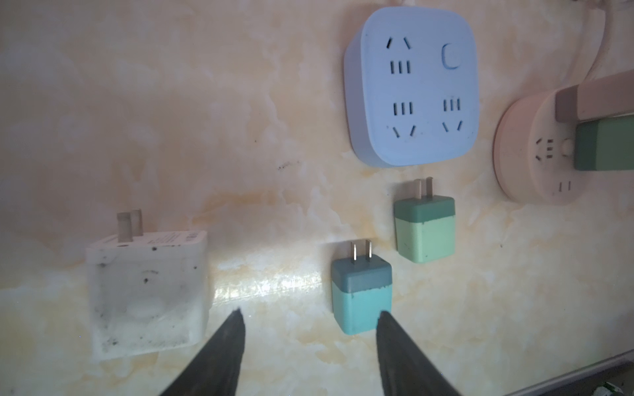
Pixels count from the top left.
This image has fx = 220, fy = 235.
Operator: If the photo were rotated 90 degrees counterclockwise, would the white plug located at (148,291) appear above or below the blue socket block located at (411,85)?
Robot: Below.
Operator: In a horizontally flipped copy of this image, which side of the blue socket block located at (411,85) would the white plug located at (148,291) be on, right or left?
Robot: Right.
